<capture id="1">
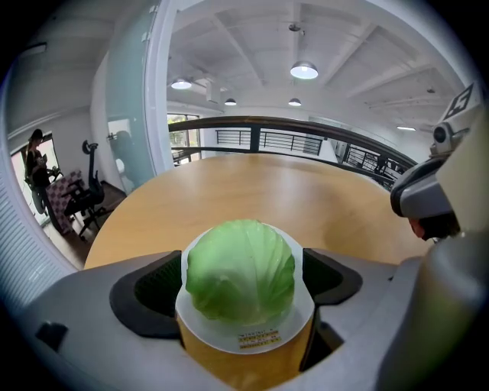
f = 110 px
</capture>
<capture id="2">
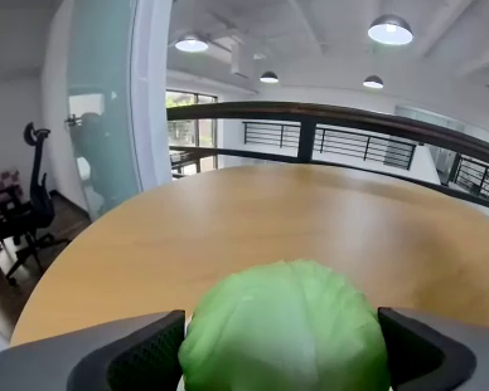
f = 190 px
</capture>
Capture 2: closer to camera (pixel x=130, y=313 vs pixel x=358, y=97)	pixel x=130, y=313
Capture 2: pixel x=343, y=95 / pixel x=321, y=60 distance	48.6 inches
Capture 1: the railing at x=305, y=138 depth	198.6 inches
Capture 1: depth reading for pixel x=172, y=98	118.3 inches
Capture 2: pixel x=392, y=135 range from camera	23.3 inches
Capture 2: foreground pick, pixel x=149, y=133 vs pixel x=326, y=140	pixel x=149, y=133
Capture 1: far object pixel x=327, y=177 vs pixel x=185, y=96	pixel x=185, y=96
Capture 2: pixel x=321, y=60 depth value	192.6 inches
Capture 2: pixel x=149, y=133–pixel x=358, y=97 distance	245.1 inches
